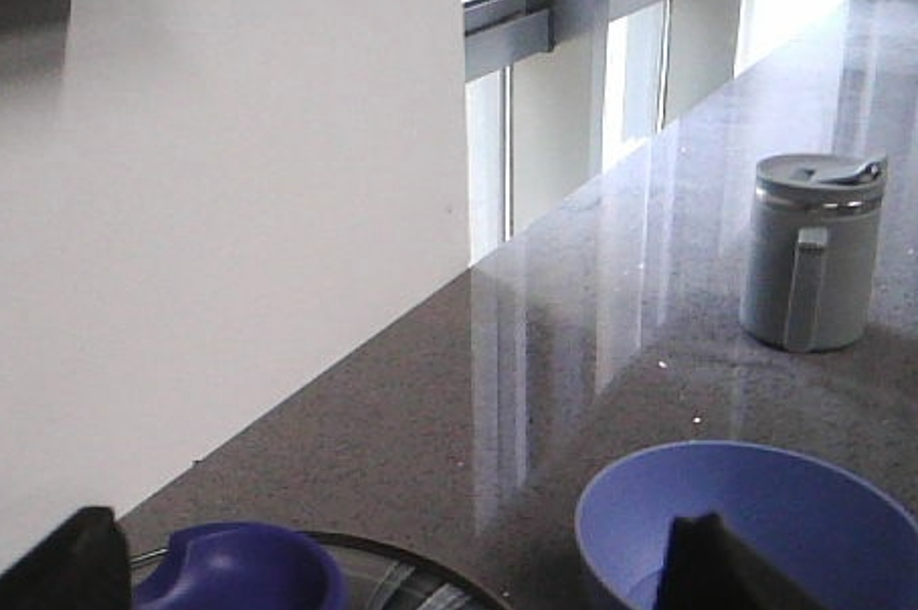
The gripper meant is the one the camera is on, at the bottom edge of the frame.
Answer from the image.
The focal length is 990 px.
The distance from the gripper fingertips to the light blue bowl at (834, 532) is what in millimeters? Reply in plain English. Straight-line range from the fingertips to the light blue bowl at (834, 532): 420 mm.
